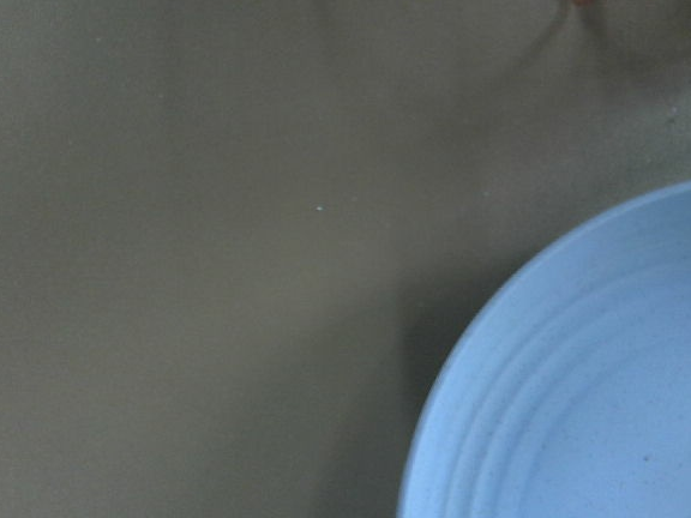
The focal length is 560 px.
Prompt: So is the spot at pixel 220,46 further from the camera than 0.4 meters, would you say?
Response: No

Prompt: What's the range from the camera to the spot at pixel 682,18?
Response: 0.179 meters

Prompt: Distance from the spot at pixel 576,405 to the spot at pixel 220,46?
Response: 0.156 meters

